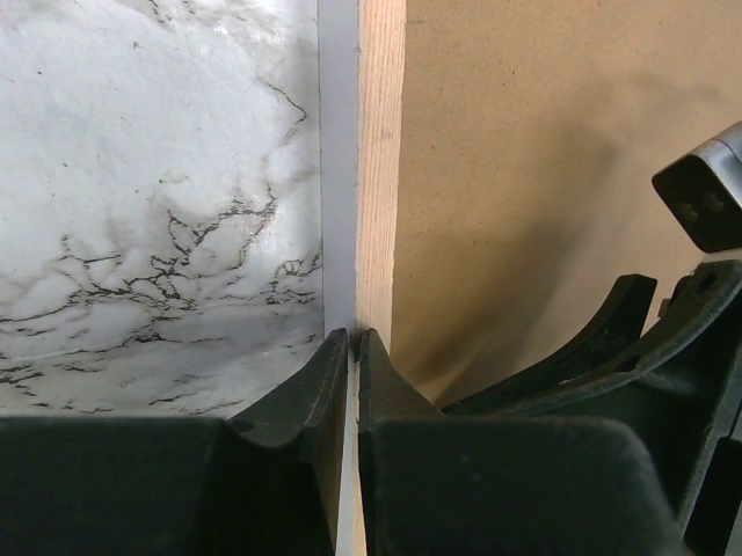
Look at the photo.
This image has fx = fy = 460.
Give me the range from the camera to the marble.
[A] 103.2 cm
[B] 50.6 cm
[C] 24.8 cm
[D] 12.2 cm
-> [D]
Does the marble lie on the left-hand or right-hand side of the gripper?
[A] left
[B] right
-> [A]
